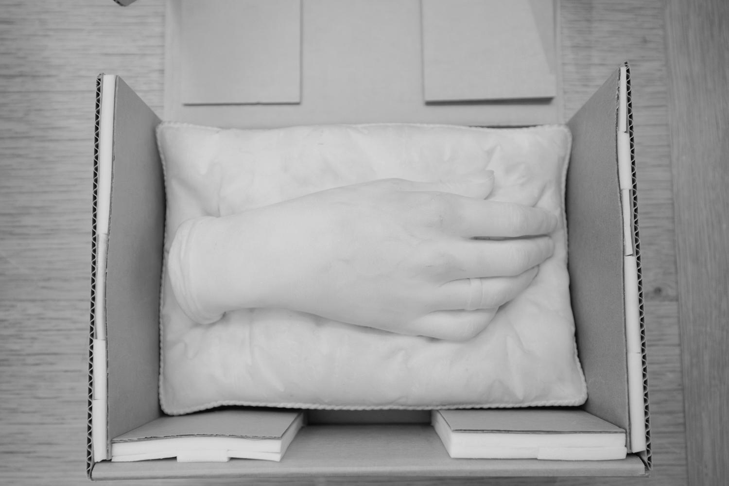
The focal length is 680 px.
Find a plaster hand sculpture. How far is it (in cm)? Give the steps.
Pixel: (367, 267)
Endpoints: (163, 264), (568, 273)
Size in the image = √((568 - 163)² + (273 - 264)²) = 405 px
Physical size ≈ 26.4 cm
Distance from the camera = focal length × physical size / size in the image = 680 × 26.4 / 405 = 44.3 cm
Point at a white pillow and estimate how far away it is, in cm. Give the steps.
Pixel: (349, 350)
Endpoints: (165, 259), (568, 294)
Size in the image = √((568 - 165)² + (294 - 259)²) = 405 px
Physical size ≈ 27.1 cm
Distance from the camera = focal length × physical size / size in the image = 680 × 27.1 / 405 = 45.5 cm
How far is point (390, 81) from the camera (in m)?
0.515
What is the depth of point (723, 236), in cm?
51.8
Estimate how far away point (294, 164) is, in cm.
46.1
